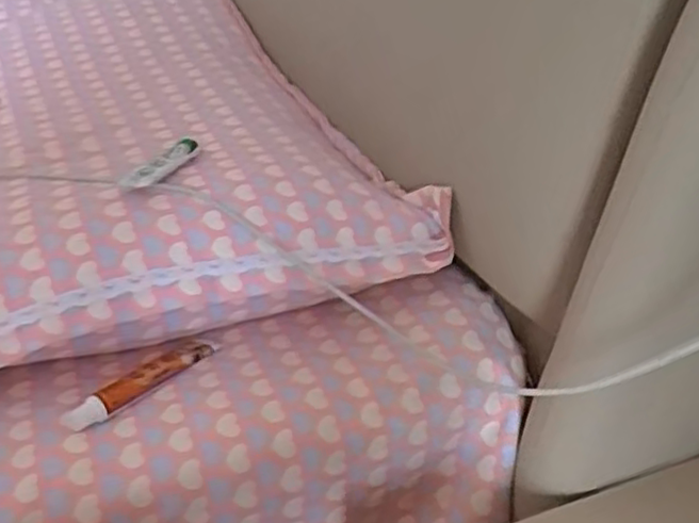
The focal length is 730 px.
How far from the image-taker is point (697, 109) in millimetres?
359

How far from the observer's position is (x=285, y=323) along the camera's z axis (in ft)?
1.887

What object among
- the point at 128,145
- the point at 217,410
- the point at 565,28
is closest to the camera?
the point at 217,410

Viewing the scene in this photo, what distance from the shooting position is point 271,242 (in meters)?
0.526

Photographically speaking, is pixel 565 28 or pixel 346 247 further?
pixel 565 28

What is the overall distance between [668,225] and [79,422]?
1.210 ft

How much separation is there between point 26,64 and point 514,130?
49.14 inches

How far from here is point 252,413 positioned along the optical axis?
1.565 ft

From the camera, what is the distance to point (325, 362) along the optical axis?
1.725ft

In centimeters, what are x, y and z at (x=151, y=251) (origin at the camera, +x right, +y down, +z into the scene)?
(-13.7, -0.6, 50.2)

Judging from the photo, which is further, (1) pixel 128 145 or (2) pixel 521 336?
(1) pixel 128 145

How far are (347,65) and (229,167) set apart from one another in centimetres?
111.6

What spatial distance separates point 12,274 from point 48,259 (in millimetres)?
25

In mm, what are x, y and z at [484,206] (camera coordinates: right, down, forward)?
(369, -151, 2040)

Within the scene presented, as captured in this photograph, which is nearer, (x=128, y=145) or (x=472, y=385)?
(x=472, y=385)

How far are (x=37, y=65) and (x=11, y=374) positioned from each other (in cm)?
40.3

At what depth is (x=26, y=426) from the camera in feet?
1.535

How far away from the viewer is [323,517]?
49.6 cm

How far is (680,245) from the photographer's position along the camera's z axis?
0.390 m

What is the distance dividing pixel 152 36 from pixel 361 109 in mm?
989

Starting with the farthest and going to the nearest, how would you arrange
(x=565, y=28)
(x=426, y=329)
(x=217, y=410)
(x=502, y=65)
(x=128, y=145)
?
(x=502, y=65)
(x=565, y=28)
(x=128, y=145)
(x=426, y=329)
(x=217, y=410)

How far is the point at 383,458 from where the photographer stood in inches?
19.63

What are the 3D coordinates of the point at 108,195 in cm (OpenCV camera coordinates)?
(-17.7, -4.8, 52.9)
